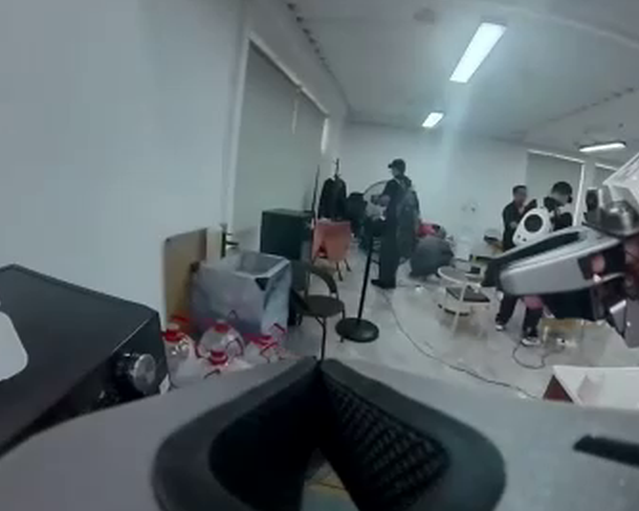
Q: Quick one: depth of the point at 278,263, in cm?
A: About 212.1 centimeters
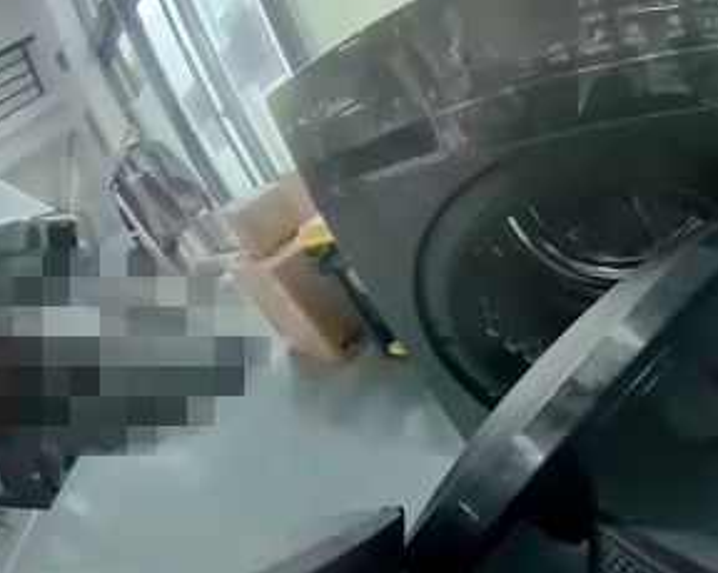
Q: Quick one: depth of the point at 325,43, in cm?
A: About 176.6 centimeters
